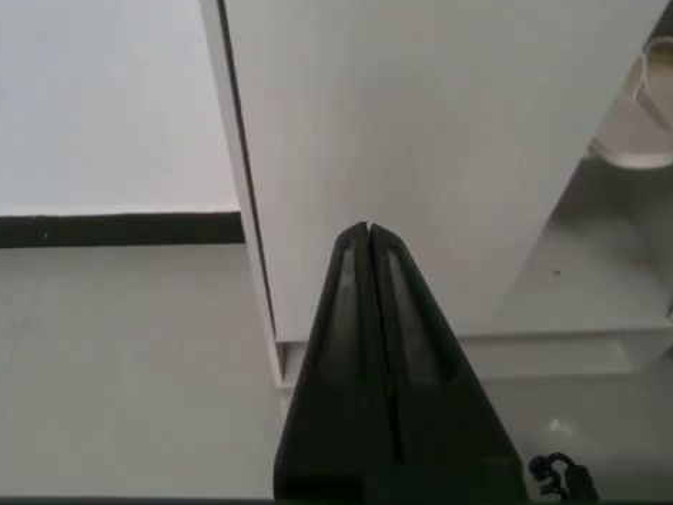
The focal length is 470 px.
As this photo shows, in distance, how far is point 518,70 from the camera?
0.259 meters

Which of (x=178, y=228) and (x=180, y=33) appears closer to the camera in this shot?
(x=180, y=33)

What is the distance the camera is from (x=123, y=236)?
0.661 m

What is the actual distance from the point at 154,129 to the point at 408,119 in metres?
0.380

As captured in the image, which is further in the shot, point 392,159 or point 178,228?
point 178,228

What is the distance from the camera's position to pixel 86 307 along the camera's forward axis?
0.619 m

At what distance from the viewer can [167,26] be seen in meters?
0.465

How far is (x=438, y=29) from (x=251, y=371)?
0.456 m

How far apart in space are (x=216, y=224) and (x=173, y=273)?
0.300ft

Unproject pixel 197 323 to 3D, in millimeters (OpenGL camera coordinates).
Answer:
(-185, -93, -610)

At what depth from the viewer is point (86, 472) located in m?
0.503

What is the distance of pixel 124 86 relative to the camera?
1.671ft

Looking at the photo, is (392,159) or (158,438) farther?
(158,438)

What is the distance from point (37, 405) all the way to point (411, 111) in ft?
1.811

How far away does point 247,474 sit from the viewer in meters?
0.509

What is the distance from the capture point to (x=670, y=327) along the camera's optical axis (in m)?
0.478

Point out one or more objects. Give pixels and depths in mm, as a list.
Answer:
- slippers (666,104): 394 mm

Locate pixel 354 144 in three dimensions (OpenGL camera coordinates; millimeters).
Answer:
(10, 67, -290)
